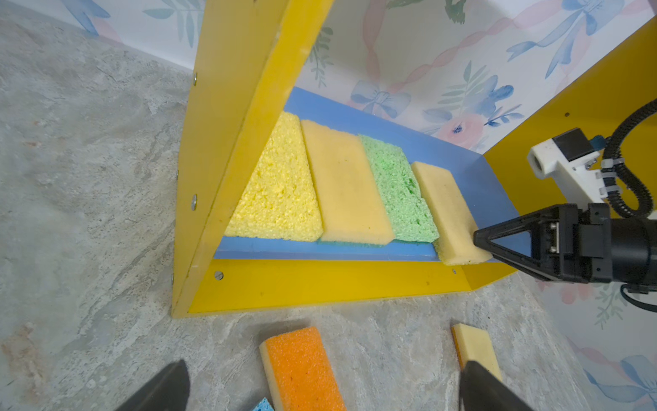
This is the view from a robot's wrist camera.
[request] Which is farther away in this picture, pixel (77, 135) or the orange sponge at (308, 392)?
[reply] pixel (77, 135)
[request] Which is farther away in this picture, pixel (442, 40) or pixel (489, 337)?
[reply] pixel (442, 40)
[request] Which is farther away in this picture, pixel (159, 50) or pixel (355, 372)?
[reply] pixel (159, 50)
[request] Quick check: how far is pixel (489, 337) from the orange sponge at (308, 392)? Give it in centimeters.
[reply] 35.5
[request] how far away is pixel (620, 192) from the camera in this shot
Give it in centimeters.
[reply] 28.2
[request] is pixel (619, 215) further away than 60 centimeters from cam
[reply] No
